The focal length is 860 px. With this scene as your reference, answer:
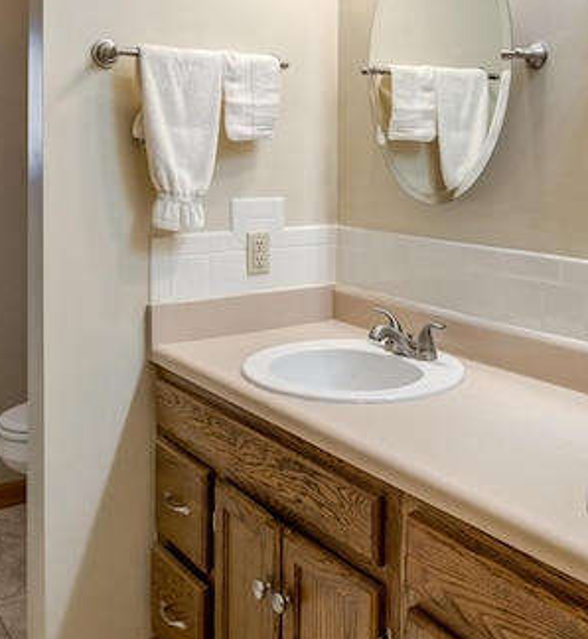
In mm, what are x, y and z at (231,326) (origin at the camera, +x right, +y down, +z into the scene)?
(-152, 14, 2127)

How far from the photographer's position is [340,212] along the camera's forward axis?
228 cm

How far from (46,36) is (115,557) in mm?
1200

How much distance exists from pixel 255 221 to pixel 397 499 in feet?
3.36

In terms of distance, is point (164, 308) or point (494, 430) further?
point (164, 308)

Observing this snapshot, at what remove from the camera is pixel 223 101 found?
199 cm

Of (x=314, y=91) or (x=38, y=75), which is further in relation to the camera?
(x=314, y=91)

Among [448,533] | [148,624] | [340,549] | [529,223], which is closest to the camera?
[448,533]

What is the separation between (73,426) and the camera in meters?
1.97

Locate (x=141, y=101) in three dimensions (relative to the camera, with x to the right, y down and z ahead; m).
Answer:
(-0.34, -0.49, 1.92)

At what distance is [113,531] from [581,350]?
1158 mm

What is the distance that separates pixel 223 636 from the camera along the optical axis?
1.83 meters

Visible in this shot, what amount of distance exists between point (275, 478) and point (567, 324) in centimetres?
64

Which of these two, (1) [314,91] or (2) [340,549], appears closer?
(2) [340,549]

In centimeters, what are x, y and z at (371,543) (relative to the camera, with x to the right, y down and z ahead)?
(12, 35, 135)

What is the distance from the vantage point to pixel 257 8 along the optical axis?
2.09 meters

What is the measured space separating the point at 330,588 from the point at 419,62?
46.0 inches

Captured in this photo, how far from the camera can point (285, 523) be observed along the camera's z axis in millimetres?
1588

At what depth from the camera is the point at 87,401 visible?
78.1 inches

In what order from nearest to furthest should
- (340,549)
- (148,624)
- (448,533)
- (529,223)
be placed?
(448,533), (340,549), (529,223), (148,624)

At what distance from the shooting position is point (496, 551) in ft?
3.69

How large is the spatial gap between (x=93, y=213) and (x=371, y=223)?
0.70 meters

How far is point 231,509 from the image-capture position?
5.72ft
